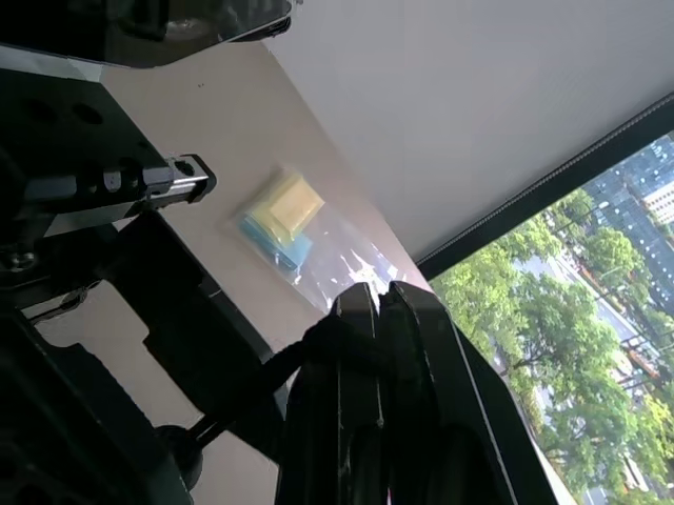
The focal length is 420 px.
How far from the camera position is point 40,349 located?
3.08 inches

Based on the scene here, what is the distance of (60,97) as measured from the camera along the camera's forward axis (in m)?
0.10

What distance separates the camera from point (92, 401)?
7.7 cm

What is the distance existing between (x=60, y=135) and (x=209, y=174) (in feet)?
0.18

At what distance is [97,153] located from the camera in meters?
0.09

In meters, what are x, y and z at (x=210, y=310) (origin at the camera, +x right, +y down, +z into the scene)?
(-0.036, 0.018, 0.127)

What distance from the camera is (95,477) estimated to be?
0.07 meters

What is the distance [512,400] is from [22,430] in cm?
8.3

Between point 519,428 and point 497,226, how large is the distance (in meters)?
0.86

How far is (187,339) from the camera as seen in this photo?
128mm

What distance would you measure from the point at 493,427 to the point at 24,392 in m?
0.08

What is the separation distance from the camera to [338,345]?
0.07 m

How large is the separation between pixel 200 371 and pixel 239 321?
19mm

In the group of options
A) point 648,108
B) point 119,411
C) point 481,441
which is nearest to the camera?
point 481,441

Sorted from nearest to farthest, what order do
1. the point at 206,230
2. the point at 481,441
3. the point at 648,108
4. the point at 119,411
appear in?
1. the point at 481,441
2. the point at 119,411
3. the point at 206,230
4. the point at 648,108

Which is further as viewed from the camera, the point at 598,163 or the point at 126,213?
the point at 598,163

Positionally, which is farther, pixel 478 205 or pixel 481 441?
pixel 478 205

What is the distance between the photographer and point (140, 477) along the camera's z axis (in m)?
0.07

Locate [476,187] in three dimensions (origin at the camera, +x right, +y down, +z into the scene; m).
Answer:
(0.300, -0.134, 0.865)

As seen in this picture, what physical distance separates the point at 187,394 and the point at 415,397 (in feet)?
0.28

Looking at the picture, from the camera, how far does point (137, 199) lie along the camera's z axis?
0.351 feet

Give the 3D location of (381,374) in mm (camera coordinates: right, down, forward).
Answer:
(8, 19, 67)

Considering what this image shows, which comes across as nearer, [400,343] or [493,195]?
[400,343]
